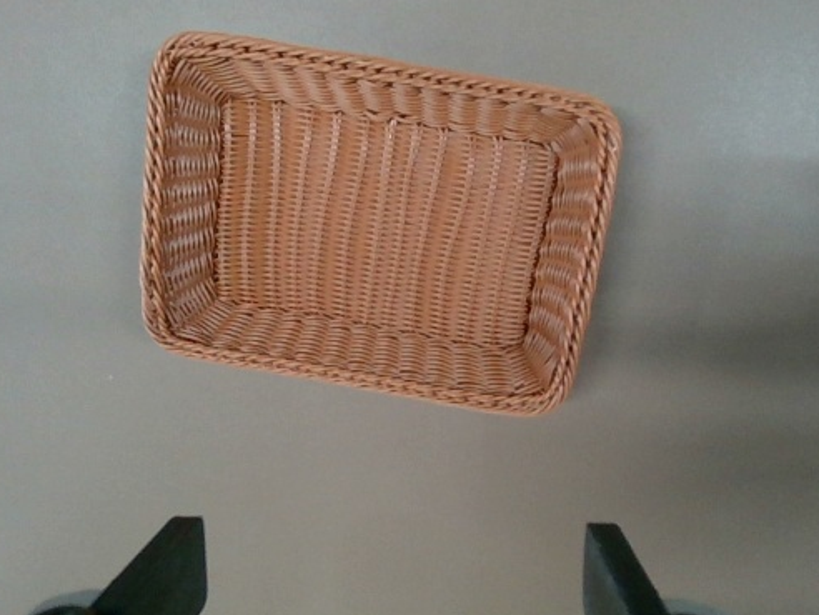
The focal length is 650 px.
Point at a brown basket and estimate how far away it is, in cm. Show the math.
Pixel: (362, 222)
Edges: (146, 184), (598, 263)
Size in pixels = √((598 - 146)² + (263 - 184)²) = 459 px
Actual size ≈ 34.4 cm
Depth = focal length · actual size / size in pixels = 650 · 34.4 / 459 = 48.7 cm
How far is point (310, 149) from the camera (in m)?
0.526
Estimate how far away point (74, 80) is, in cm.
52.3
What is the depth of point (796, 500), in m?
0.573
